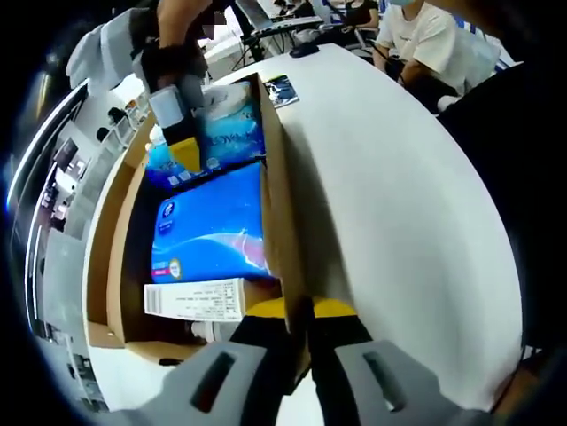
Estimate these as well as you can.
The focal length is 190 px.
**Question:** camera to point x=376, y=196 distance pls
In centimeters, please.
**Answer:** The camera is 17.7 centimeters from point x=376, y=196.

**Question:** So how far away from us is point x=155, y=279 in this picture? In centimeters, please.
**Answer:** Somewhere near 13.7 centimeters.

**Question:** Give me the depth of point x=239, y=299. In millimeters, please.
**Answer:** I'd estimate 101 millimeters.

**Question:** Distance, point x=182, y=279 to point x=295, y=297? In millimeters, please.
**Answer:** It's about 97 millimeters.

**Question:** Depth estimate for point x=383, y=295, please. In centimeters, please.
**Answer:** It's about 13.7 centimeters away.

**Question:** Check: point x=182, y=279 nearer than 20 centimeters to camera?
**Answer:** yes

